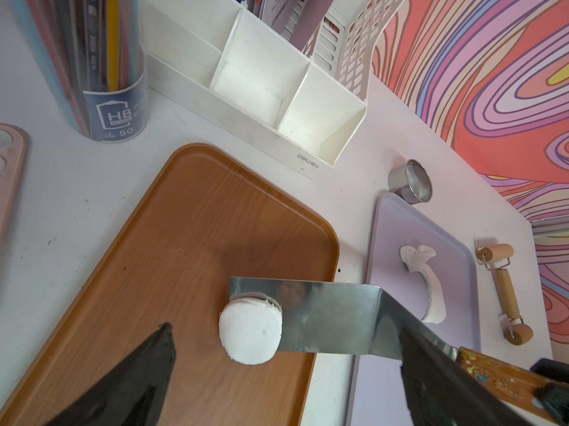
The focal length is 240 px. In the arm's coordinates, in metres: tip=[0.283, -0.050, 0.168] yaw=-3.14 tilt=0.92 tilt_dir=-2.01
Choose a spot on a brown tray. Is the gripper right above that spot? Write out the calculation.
Brown tray: pixel (181, 228)
Spot straight below the gripper: (202, 317)
Error right in the picture ≈ -0.029 m
Error up in the picture ≈ 0.077 m
Picture right, in the arm's axes = (cos(yaw), sin(yaw)) = (cos(-3.14), sin(-3.14)) = (-1.000, -0.002)
Picture up, in the arm's axes = (-sin(yaw), cos(yaw)) = (0.002, -1.000)
Move = error right × picture right + error up × picture up = -0.029 × (-1.000, -0.002) + 0.077 × (0.002, -1.000) = (0.029, -0.077) m
New position = tip + move = (0.283, -0.050) + (0.029, -0.077) = (0.312, -0.127) m
Distance to move = √(0.029² + (-0.077)²) = 0.082 m
Lined up (within 0.02 m)? 0.082 ≥ 0.02, so no
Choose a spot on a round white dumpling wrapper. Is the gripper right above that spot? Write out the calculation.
Round white dumpling wrapper: pixel (250, 333)
Spot straight below the gripper: (202, 317)
Error right in the picture ≈ 0.030 m
Error up in the picture ≈ -0.009 m
Picture right, in the arm's axes = (cos(yaw), sin(yaw)) = (cos(-3.14), sin(-3.14)) = (-1.000, -0.002)
Picture up, in the arm's axes = (-sin(yaw), cos(yaw)) = (0.002, -1.000)
Move = error right × picture right + error up × picture up = 0.030 × (-1.000, -0.002) + (-0.009) × (0.002, -1.000) = (-0.030, 0.009) m
New position = tip + move = (0.283, -0.050) + (-0.030, 0.009) = (0.253, -0.041) m
Distance to move = √((-0.030)² + 0.009²) = 0.031 m
Lined up (within 0.02 m)? 0.031 ≥ 0.02, so no
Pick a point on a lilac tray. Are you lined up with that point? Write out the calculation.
Lilac tray: pixel (403, 228)
Spot straight below the gripper: (202, 317)
Error right in the picture ≈ 0.312 m
Error up in the picture ≈ 0.119 m
Picture right, in the arm's axes = (cos(yaw), sin(yaw)) = (cos(-3.14), sin(-3.14)) = (-1.000, -0.002)
Picture up, in the arm's axes = (-sin(yaw), cos(yaw)) = (0.002, -1.000)
Move = error right × picture right + error up × picture up = 0.312 × (-1.000, -0.002) + 0.119 × (0.002, -1.000) = (-0.312, -0.120) m
New position = tip + move = (0.283, -0.050) + (-0.312, -0.120) = (-0.029, -0.170) m
Distance to move = √((-0.312)² + (-0.120)²) = 0.334 m
Lined up (within 0.02 m)? 0.334 ≥ 0.02, so no
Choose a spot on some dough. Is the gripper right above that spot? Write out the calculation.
Dough: pixel (435, 297)
Spot straight below the gripper: (202, 317)
Error right in the picture ≈ 0.368 m
Error up in the picture ≈ 0.015 m
Picture right, in the arm's axes = (cos(yaw), sin(yaw)) = (cos(-3.14), sin(-3.14)) = (-1.000, -0.002)
Picture up, in the arm's axes = (-sin(yaw), cos(yaw)) = (0.002, -1.000)
Move = error right × picture right + error up × picture up = 0.368 × (-1.000, -0.002) + 0.015 × (0.002, -1.000) = (-0.368, -0.016) m
New position = tip + move = (0.283, -0.050) + (-0.368, -0.016) = (-0.085, -0.066) m
Distance to move = √((-0.368)² + (-0.016)²) = 0.368 m
Lined up (within 0.02 m)? 0.368 ≥ 0.02, so no
